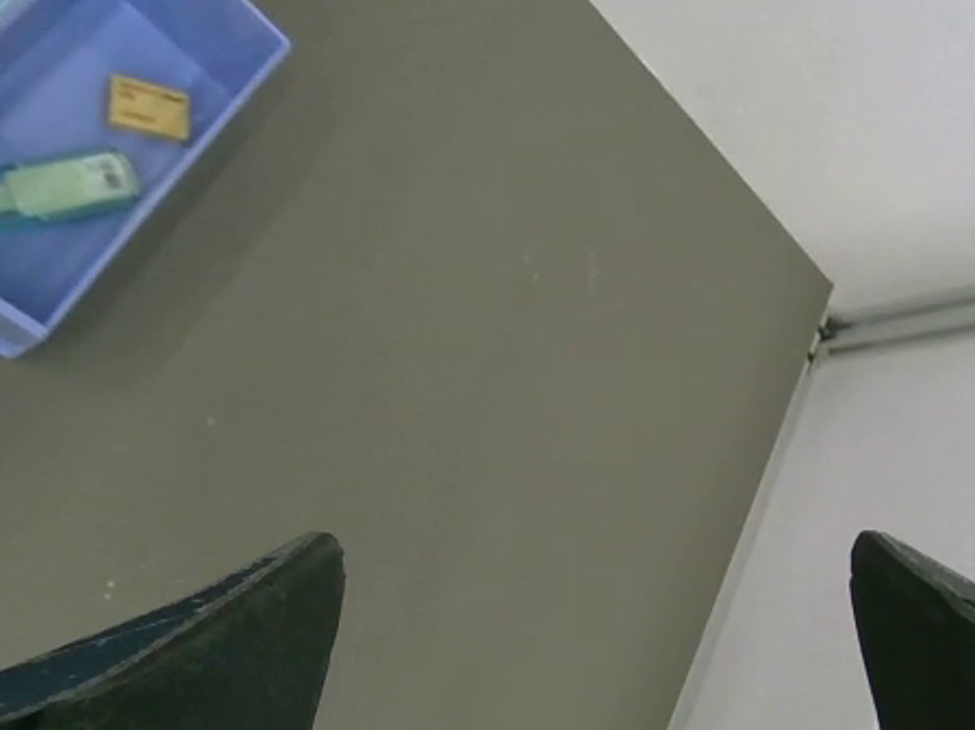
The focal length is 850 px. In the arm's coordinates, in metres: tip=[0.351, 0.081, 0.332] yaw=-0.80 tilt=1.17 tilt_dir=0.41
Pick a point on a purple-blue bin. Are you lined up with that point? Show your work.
Purple-blue bin: pixel (135, 7)
Going straight down, the gripper lands at: (162, 559)
Gap right in the image: about -0.038 m
Gap up in the image: about 0.253 m
Image right, in the arm's axes = (cos(yaw), sin(yaw)) = (cos(-0.80), sin(-0.80)) = (0.697, -0.717)
Image up, in the arm's axes = (-sin(yaw), cos(yaw)) = (0.717, 0.697)
Move = gap right * image right + gap up * image up = -0.038 * (0.697, -0.717) + 0.253 * (0.717, 0.697) = (0.155, 0.204) m
Goal = tip + move = (0.351, 0.081) + (0.155, 0.204) = (0.506, 0.285) m
Distance to move = sqrt(0.155^2 + 0.204^2) = 0.256 m
Lined up (within 0.02 m)? 0.256 >= 0.02, so no
